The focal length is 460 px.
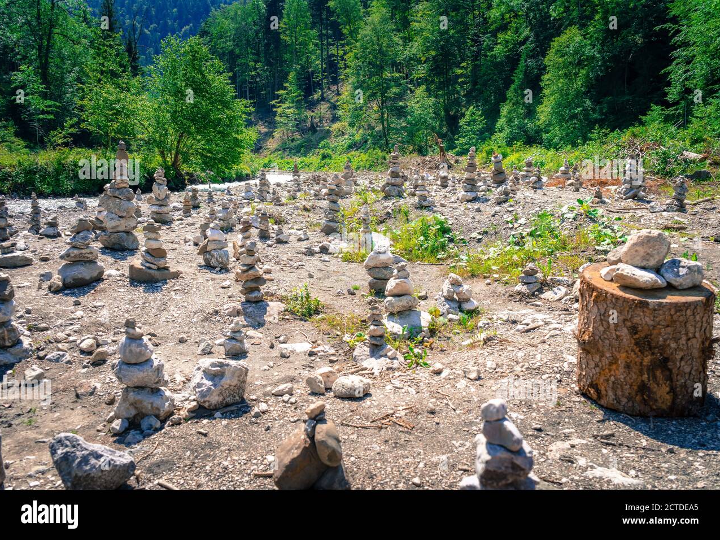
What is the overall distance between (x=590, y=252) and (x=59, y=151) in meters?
23.5

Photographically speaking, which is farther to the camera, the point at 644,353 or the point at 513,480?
the point at 644,353

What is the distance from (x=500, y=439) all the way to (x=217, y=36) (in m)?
67.8

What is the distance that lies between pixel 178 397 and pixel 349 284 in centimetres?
513

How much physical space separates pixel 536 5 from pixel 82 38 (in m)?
33.7

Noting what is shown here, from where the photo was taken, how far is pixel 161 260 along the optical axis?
931cm

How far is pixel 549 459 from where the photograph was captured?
404 centimetres

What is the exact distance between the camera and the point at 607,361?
4693 millimetres

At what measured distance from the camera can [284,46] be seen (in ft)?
183

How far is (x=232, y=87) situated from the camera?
2585 centimetres

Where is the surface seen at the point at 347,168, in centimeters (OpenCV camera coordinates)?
(-56, -455, 2062)

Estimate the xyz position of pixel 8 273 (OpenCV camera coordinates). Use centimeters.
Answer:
(-702, 7, 917)

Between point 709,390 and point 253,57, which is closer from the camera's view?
point 709,390

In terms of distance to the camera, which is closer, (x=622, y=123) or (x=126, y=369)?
(x=126, y=369)

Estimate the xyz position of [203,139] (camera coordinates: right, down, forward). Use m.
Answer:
(-8.25, -6.85, 24.15)

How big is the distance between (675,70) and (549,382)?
22120mm

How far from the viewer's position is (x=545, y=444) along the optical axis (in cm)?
428

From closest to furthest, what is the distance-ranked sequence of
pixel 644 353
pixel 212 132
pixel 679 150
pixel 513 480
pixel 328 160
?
pixel 513 480 < pixel 644 353 < pixel 679 150 < pixel 212 132 < pixel 328 160

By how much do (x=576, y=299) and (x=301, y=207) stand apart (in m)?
11.7

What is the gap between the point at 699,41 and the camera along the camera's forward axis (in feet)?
61.7

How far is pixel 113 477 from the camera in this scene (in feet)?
11.9

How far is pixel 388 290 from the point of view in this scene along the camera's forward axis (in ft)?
26.4

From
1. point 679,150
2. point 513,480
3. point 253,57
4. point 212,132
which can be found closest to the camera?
point 513,480
